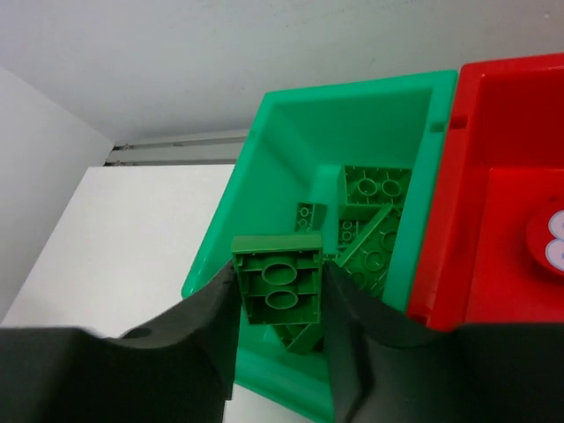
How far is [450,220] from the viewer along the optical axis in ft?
0.44

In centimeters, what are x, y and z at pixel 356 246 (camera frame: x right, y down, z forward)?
(4.1, 1.9, 20.2)

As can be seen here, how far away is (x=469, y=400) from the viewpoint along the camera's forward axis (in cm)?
3.3

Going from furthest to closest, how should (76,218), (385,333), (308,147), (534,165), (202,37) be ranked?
(76,218)
(202,37)
(308,147)
(534,165)
(385,333)

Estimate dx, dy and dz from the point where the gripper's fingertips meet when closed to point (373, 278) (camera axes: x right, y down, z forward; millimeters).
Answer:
(52, 14, 53)

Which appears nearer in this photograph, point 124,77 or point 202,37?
point 202,37

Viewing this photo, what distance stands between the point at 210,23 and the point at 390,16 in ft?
0.50

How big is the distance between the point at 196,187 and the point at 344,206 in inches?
7.63

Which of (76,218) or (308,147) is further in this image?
(76,218)

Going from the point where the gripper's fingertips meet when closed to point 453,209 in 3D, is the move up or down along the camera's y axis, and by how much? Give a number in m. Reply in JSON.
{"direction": "up", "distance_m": 0.025}

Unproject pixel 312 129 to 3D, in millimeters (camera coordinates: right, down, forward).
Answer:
(17, -57, 231)

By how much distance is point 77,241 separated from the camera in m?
0.44

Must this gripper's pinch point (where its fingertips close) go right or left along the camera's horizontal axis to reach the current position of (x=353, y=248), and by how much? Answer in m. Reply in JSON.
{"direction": "right", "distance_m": 0.041}

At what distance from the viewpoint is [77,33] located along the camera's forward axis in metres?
0.37

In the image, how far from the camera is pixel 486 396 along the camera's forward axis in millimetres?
31

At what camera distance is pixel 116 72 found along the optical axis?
16.25 inches

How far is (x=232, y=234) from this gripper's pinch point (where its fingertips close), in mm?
66

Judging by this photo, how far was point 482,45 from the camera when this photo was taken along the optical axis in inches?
9.12

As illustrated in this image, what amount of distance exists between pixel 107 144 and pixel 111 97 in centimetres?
16.2

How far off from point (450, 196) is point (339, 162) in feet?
0.41

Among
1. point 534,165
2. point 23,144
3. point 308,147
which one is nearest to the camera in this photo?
point 534,165

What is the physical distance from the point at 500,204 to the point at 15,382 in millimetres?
226

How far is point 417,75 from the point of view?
17.7 cm

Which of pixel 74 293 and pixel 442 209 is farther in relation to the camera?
pixel 74 293

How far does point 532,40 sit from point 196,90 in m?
0.31

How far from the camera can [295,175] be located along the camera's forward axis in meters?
0.25

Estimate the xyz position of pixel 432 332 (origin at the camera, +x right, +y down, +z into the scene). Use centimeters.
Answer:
(3.1, 2.5, 7.3)
